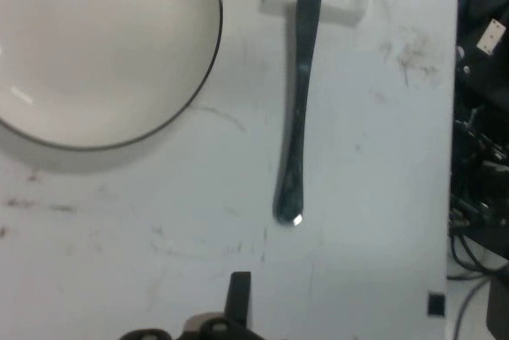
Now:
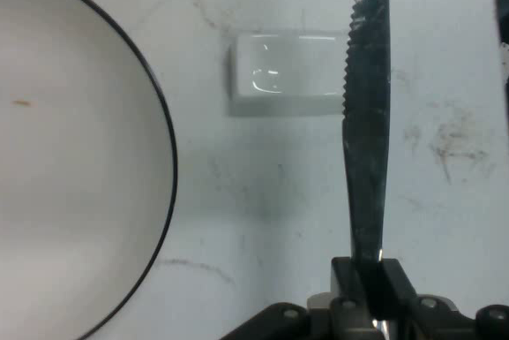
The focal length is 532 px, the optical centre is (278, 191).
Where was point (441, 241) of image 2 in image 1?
[394, 127]
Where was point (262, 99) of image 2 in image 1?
[283, 1]
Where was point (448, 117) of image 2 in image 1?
[413, 39]
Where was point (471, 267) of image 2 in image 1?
[413, 148]
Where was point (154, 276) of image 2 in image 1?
[192, 117]
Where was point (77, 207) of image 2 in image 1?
[148, 59]
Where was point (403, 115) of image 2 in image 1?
[381, 32]
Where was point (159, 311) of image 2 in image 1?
[192, 141]
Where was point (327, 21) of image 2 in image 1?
out of view
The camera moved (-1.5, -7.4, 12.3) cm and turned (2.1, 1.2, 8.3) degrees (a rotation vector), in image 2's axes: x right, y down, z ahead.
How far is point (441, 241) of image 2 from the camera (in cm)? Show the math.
Match in image 1: (394, 127)
Lens distortion: small
Corrected for the turn = (394, 127) rotated by (-2.1, -1.2, -8.3) degrees = (373, 132)
Disparity in y = 132 - 241 = -109 px
Pixels from centre = 132 - 191 = -59 px
Depth = (focal length * move down - pixels from centre * move ahead) / disparity = (532 * (-7.4) - (-59) * 12.3) / (-109) = (-3936.8 - (-725.7)) / (-109) = -3211.1 / (-109) = 29.5 cm
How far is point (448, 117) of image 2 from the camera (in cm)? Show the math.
Match in image 1: (413, 39)
Lens distortion: small
Corrected for the turn = (413, 39) rotated by (-2.1, -1.2, -8.3) degrees = (378, 44)
Disparity in y = 44 - 117 = -73 px
Pixels from centre = 44 - 191 = -147 px
Depth = (focal length * move down - pixels from centre * move ahead) / disparity = (532 * (-7.4) - (-147) * 12.3) / (-73) = (-3936.8 - (-1808.1)) / (-73) = -2128.7 / (-73) = 29.2 cm
